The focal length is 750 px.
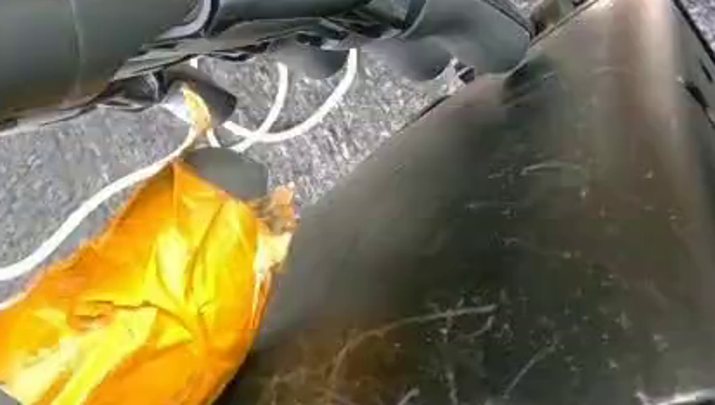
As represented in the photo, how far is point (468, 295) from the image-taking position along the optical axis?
7.3 cm

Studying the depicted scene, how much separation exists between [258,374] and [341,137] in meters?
0.500

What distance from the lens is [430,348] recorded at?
0.071 meters

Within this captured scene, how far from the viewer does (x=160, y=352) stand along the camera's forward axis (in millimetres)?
89

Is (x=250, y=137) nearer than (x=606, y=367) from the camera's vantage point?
No

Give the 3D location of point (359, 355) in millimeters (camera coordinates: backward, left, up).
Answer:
(-78, 0, -16)

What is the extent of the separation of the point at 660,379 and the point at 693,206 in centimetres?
1.9

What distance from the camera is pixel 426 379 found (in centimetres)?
6.9

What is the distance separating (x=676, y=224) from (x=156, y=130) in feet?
2.050

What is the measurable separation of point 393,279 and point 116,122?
634 mm

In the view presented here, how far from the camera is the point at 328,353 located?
83mm

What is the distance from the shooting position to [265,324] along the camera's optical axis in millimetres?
100

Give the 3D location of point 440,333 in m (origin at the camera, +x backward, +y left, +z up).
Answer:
(-0.072, -0.008, -0.013)

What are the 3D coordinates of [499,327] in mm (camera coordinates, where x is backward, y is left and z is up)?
(-66, -13, -11)

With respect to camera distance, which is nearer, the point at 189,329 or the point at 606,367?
the point at 606,367

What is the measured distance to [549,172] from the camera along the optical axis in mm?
78

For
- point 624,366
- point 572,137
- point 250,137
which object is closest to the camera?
point 624,366

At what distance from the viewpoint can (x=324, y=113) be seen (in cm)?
59.0

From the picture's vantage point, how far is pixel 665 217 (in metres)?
0.064

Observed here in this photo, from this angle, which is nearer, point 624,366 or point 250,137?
point 624,366

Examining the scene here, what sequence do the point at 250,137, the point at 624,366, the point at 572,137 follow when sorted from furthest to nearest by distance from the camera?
the point at 250,137 > the point at 572,137 > the point at 624,366

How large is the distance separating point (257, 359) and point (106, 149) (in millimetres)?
630
